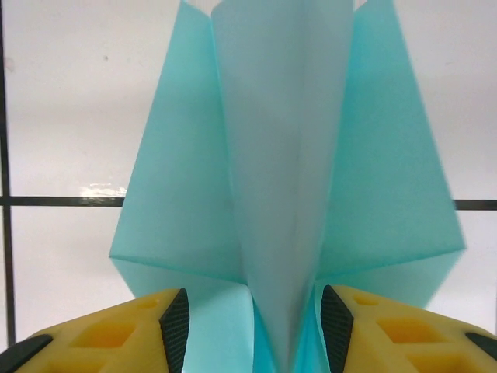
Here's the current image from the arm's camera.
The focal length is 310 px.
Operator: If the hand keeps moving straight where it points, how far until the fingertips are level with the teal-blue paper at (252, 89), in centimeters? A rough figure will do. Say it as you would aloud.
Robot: Six centimetres
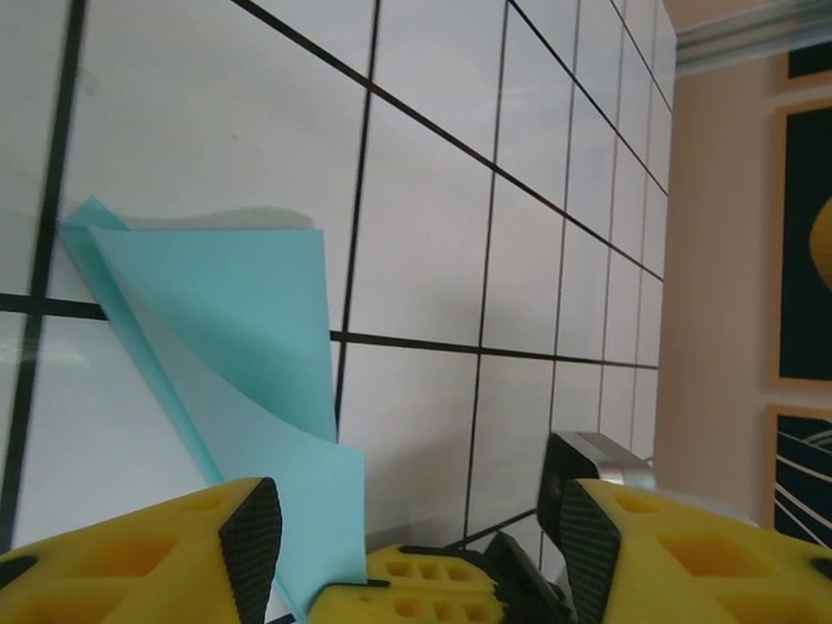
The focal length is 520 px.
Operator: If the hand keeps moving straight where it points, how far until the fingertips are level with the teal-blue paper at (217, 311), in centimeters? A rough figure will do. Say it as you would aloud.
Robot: Seven centimetres
